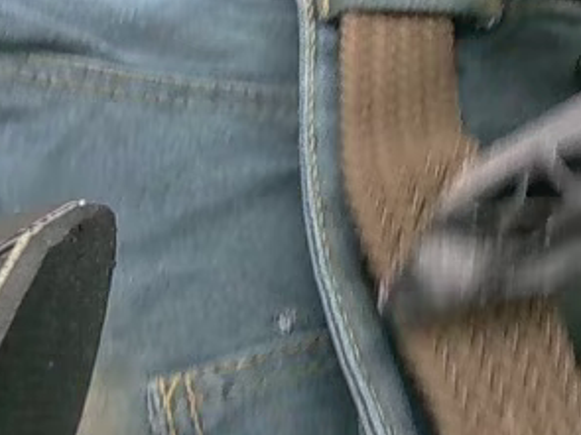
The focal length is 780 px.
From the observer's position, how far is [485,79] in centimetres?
23.4

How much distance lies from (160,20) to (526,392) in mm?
157

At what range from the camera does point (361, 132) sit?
0.689 feet

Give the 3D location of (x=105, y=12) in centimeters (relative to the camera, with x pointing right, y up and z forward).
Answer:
(-5.8, 6.4, 24.4)

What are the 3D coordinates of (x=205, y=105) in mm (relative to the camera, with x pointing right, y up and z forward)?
(-25, 33, 230)

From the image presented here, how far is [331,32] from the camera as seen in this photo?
0.762 feet

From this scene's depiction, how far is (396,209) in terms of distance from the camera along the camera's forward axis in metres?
0.196

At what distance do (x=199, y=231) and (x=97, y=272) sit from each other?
115 mm

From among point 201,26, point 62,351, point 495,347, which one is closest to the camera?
point 62,351

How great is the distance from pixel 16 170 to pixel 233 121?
6.2 cm

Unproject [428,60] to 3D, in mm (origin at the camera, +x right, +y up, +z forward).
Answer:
(40, 46, 225)

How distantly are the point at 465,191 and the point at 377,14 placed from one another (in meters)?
0.095

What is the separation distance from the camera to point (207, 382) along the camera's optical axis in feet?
0.611

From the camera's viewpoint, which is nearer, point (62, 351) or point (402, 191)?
point (62, 351)

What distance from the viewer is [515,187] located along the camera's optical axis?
153mm

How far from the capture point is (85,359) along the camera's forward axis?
3.60 inches

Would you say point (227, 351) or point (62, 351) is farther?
point (227, 351)

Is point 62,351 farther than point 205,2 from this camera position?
No

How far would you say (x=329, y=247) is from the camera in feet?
0.639

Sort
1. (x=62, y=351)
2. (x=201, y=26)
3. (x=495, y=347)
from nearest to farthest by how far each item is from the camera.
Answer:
(x=62, y=351)
(x=495, y=347)
(x=201, y=26)

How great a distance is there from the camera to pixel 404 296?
0.167m

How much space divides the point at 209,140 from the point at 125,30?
0.161ft
